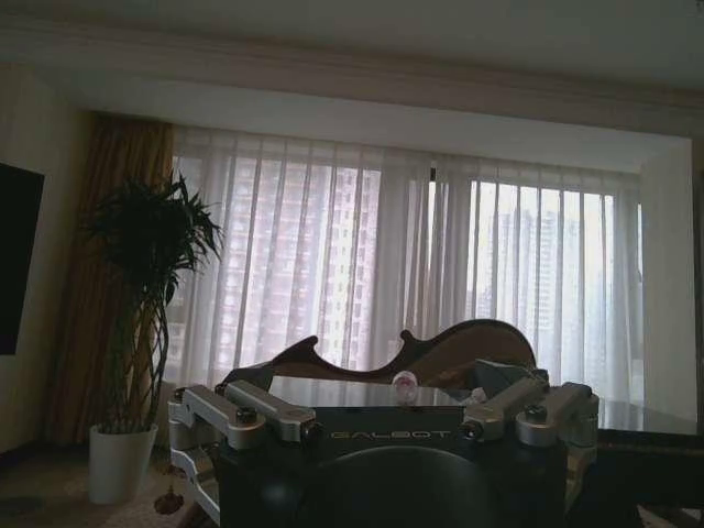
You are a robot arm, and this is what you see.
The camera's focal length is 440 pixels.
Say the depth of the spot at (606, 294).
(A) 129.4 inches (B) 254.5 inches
(A)
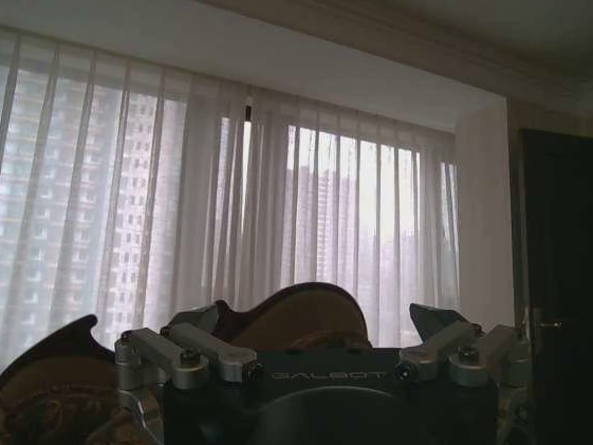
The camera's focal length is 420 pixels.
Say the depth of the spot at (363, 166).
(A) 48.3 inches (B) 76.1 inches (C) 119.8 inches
(C)
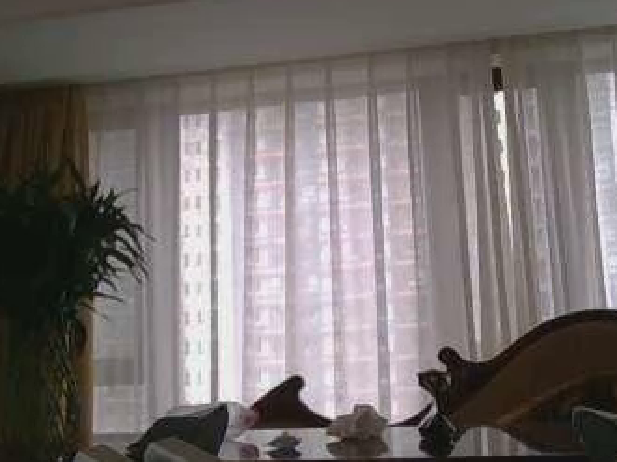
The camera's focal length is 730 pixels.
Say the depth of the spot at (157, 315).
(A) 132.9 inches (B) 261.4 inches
(A)
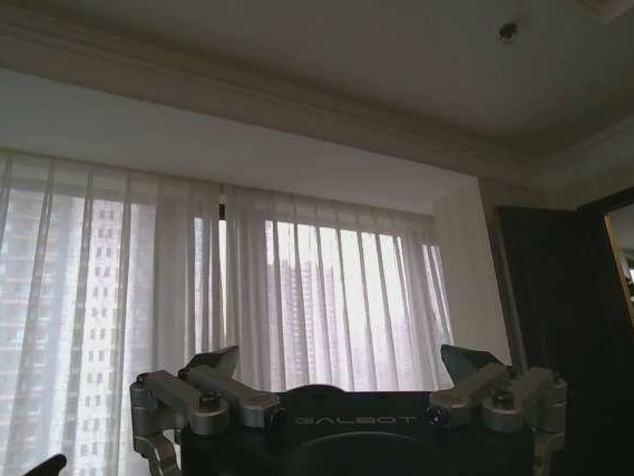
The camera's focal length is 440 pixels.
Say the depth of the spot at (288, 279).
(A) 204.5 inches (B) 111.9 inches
(B)
